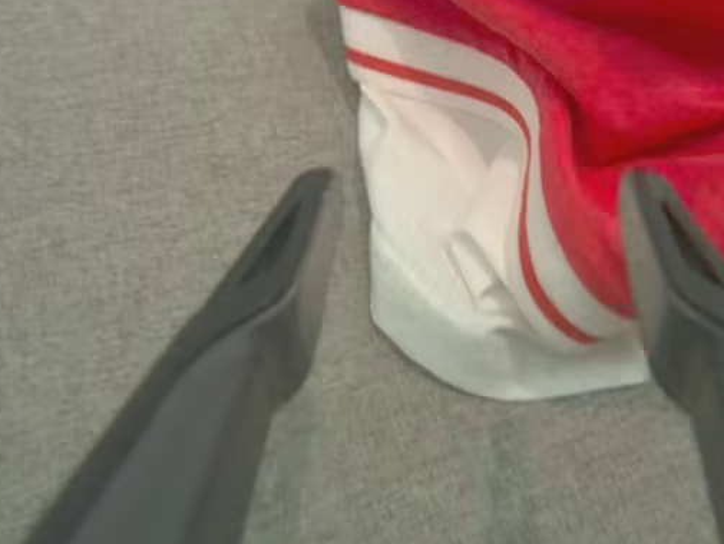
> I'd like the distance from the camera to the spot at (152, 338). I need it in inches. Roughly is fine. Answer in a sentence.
The spot at (152, 338) is at a depth of 6in.
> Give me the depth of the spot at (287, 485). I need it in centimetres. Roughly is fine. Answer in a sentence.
The spot at (287, 485) sits 15cm from the camera.
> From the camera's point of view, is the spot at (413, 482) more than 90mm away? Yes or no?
yes
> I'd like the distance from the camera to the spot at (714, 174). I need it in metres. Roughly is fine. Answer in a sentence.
Seen from the camera, the spot at (714, 174) lies at a depth of 0.13m.
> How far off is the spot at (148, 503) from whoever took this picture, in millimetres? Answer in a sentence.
The spot at (148, 503) is at a depth of 67mm.
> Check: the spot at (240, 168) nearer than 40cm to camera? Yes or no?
yes
